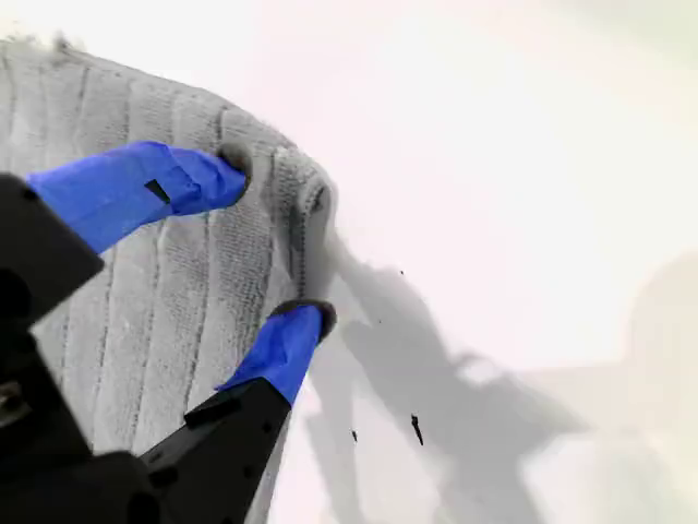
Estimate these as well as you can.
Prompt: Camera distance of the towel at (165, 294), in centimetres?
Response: 17.3

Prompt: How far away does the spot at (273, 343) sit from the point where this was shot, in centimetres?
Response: 11.6

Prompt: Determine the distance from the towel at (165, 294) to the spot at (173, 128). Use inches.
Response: 2.2

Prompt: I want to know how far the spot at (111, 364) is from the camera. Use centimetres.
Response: 18.7

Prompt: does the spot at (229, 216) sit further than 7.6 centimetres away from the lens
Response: Yep.

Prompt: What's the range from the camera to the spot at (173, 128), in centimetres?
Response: 16.0

